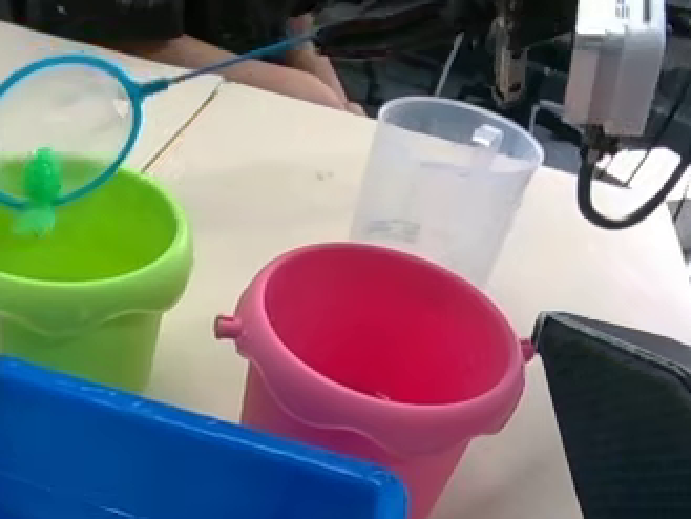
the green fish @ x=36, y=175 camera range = 34.3cm
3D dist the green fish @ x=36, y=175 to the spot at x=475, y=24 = 19.5cm
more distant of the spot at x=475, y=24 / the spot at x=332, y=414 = the spot at x=475, y=24
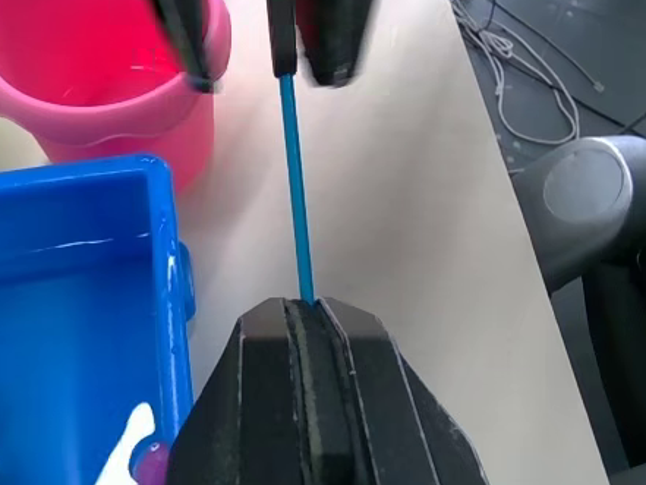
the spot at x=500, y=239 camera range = 33.6cm
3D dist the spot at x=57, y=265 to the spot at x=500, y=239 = 23.7cm
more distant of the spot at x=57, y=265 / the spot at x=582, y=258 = the spot at x=582, y=258
